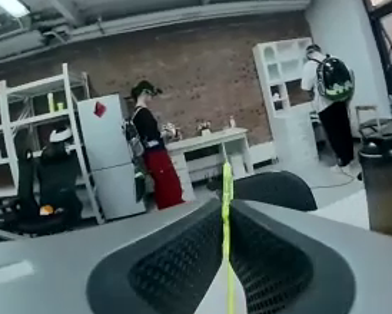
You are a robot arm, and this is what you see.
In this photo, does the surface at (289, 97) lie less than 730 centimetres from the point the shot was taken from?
yes
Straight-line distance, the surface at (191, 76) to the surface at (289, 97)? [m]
Around 1.568 metres.
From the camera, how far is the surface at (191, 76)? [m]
Roughly 3.049 metres.
